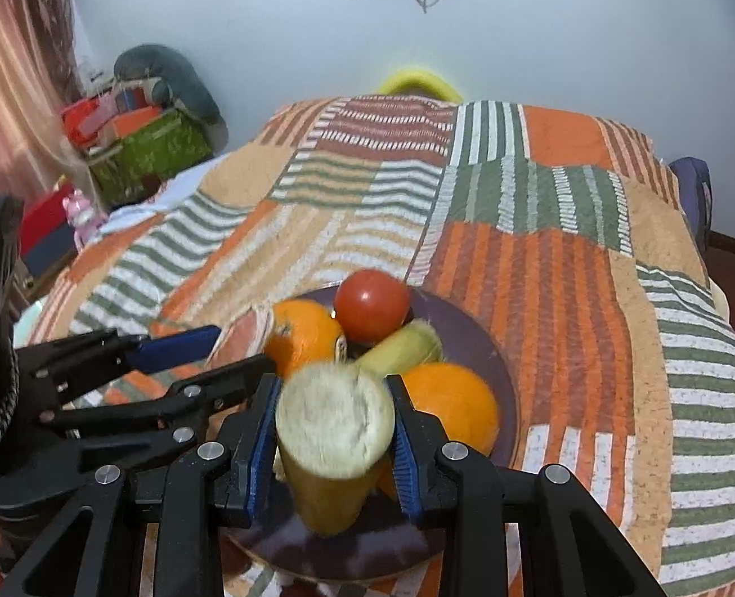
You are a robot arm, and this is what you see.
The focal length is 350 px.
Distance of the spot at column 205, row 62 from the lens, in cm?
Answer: 114.8 cm from the camera.
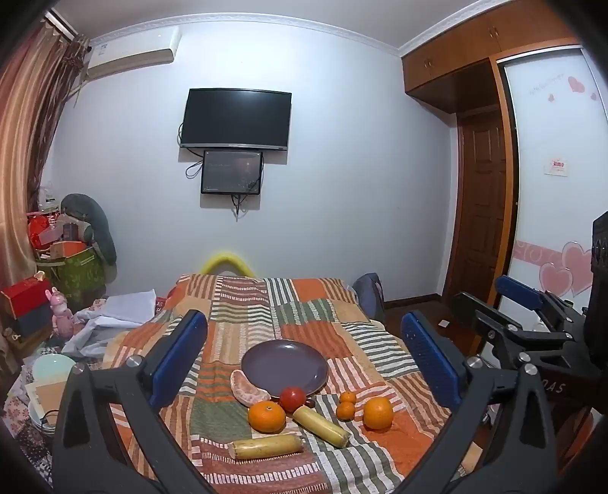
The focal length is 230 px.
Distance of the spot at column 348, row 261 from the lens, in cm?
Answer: 183.9 cm from the camera.
